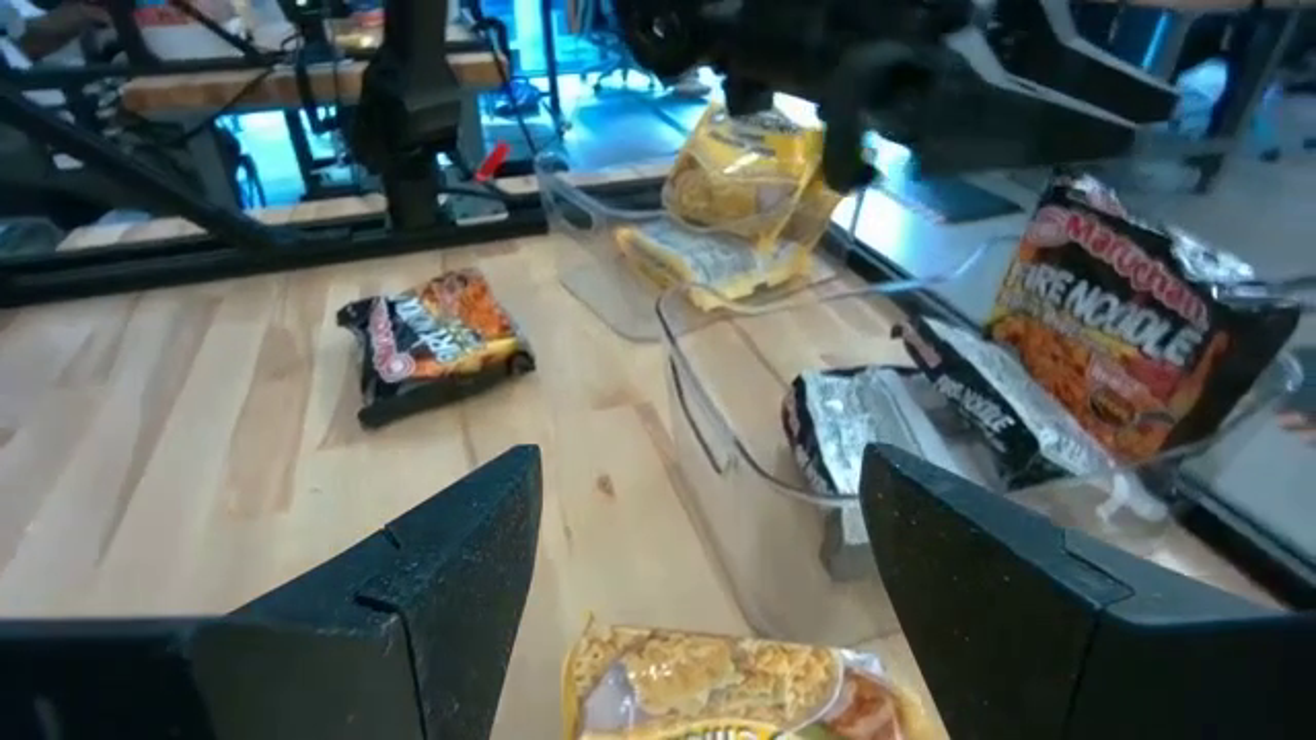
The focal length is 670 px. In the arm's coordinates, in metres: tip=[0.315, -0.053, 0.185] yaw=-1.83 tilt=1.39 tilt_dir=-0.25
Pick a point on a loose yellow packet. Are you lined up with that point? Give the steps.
Loose yellow packet: pixel (720, 689)
Spot straight below the gripper: below the image
Gap right in the image ~ 0.011 m
Gap up in the image ~ 0.065 m
Image right, in the arm's axes = (cos(yaw), sin(yaw)) = (cos(-1.83), sin(-1.83)) = (-0.256, -0.967)
Image up, in the arm's axes = (-sin(yaw), cos(yaw)) = (0.967, -0.256)
Move = gap right * image right + gap up * image up = 0.011 * (-0.256, -0.967) + 0.065 * (0.967, -0.256) = (0.060, -0.027) m
Goal = tip + move = (0.315, -0.053) + (0.060, -0.027) = (0.375, -0.080) m
Distance to move = sqrt(0.060**2 + (-0.027)**2) = 0.066 m
Lined up (within 0.02 m)? 0.066 >= 0.02, so no
